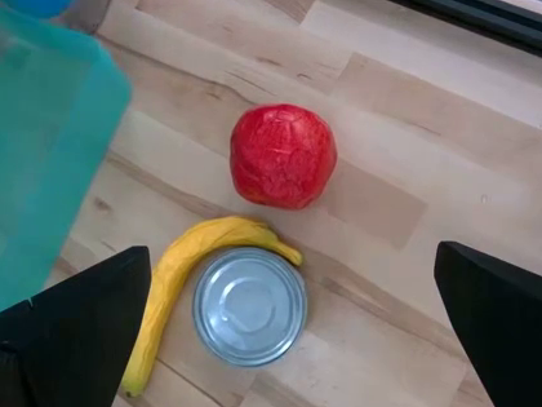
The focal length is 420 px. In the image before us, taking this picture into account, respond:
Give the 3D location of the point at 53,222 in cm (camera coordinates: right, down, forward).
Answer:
(-19.1, 1.7, 36.4)

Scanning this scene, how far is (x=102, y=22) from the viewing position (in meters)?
0.416

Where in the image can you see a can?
[249, 306]

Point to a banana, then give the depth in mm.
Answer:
(176, 290), 330 mm

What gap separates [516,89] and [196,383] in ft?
1.117

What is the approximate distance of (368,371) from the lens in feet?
1.031

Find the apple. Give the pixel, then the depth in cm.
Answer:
(283, 156), 27.6 cm

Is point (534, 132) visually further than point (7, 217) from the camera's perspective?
No

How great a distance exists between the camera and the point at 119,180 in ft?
1.257

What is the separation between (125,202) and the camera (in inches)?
14.90

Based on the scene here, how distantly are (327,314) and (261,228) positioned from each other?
0.084 m

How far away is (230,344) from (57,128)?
271mm

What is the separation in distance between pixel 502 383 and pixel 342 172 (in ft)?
0.866

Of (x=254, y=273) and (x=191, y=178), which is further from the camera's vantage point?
(x=191, y=178)

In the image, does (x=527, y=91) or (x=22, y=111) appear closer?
(x=527, y=91)

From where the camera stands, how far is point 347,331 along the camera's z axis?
32.2 centimetres

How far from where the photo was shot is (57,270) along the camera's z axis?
0.382m

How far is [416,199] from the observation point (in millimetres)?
326

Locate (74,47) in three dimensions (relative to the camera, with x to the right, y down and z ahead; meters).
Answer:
(-0.179, -0.142, 0.376)

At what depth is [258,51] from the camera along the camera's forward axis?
374 mm
